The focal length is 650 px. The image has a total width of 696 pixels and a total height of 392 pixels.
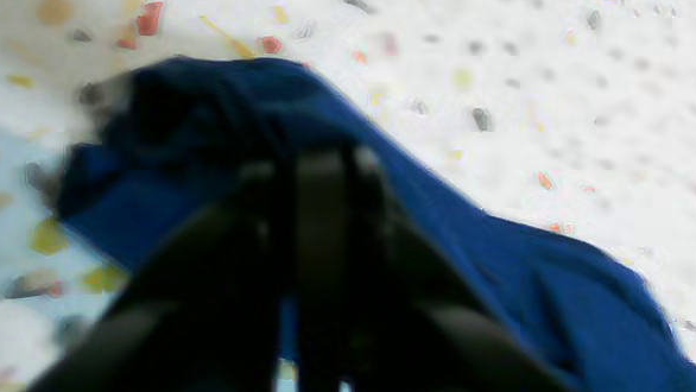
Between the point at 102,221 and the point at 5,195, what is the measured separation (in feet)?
0.113

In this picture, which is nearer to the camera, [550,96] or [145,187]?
[145,187]

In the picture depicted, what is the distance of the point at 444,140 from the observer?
329 mm

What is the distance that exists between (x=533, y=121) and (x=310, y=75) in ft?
0.481

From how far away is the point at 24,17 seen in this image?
230 mm

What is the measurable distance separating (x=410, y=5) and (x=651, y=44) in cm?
19.4

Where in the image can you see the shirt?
[246, 111]

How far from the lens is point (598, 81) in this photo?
1.312 ft

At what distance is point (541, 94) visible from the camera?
371mm

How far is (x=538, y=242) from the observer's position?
34.4 cm

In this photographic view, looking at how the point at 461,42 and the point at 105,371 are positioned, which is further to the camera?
the point at 461,42

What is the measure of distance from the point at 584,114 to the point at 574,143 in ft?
0.069

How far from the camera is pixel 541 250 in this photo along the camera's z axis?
34.1 cm

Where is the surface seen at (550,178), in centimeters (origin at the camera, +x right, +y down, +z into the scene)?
(11.1, -0.9, 36.6)

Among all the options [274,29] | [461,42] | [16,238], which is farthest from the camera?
[461,42]

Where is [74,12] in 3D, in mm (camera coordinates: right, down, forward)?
(-103, -69, 239)

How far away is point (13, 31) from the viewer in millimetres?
227

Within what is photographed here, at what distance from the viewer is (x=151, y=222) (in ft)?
0.737
